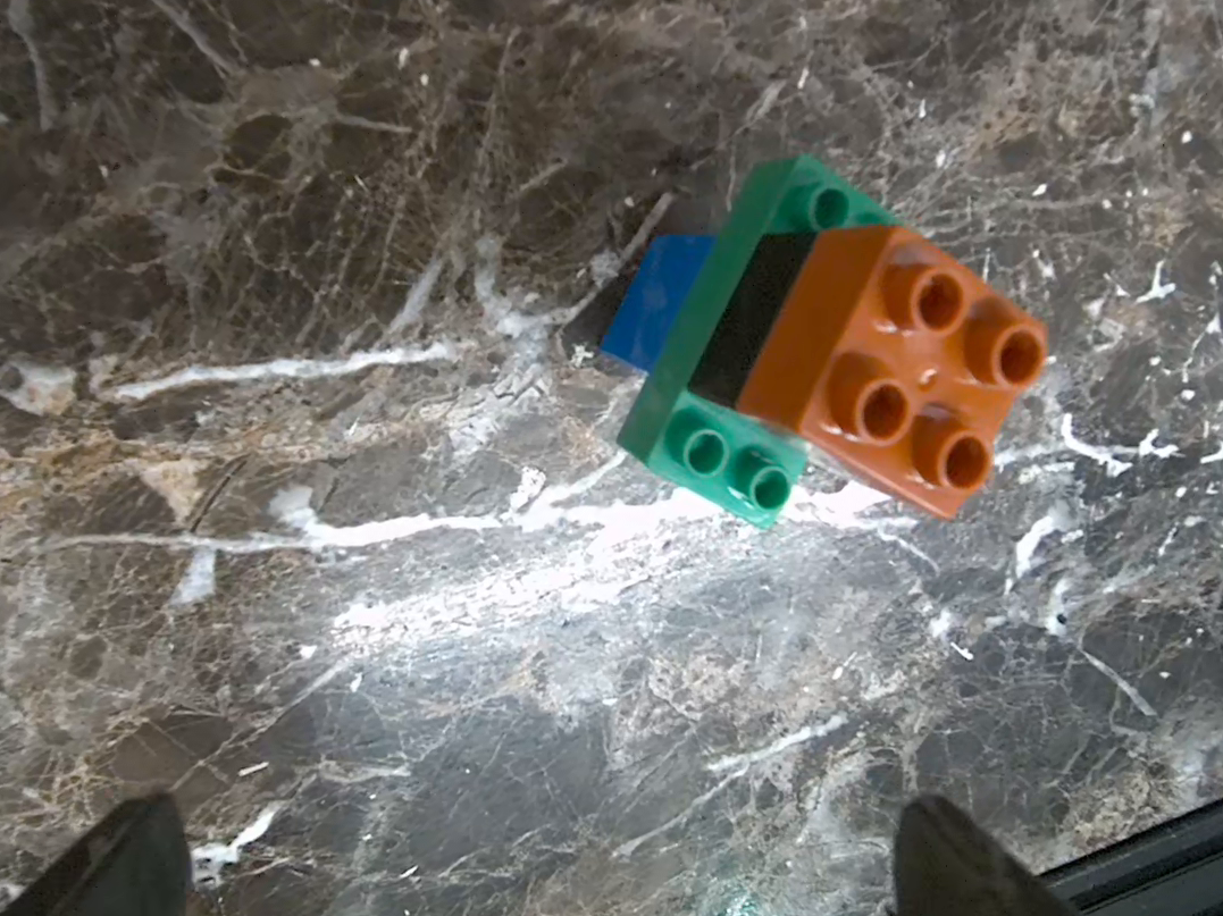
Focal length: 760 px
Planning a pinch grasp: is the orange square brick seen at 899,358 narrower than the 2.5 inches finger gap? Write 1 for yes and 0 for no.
1
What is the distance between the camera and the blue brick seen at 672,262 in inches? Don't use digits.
Seven inches.
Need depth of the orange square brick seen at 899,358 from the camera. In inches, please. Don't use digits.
Four inches.
